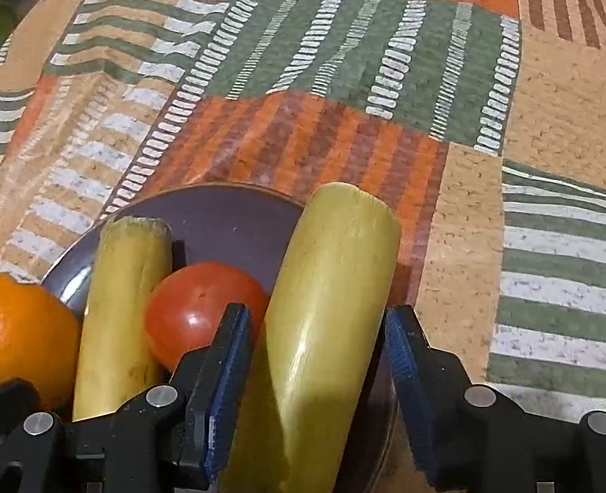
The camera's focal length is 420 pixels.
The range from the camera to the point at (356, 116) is 23.4cm.
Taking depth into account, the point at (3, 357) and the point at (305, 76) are 22.0cm apart.
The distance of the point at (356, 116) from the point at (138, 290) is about 15.3cm.
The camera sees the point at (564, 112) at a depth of 22.4cm.
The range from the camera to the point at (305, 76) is 23.9cm.
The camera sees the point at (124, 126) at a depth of 25.1cm.
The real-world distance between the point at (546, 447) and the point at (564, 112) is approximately 23.9cm.
